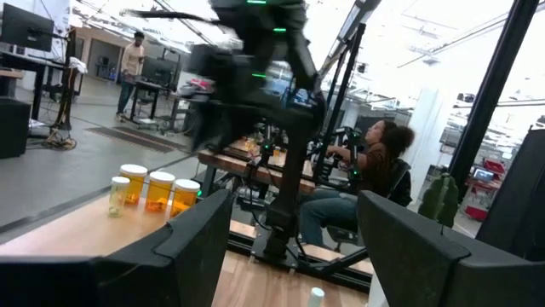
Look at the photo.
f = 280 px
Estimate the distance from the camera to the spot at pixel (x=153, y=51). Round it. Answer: around 5.2 m
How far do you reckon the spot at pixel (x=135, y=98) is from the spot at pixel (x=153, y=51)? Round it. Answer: around 1.0 m
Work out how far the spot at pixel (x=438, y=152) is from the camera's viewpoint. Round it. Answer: around 5.0 m
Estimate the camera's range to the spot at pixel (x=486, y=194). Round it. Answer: around 4.8 m
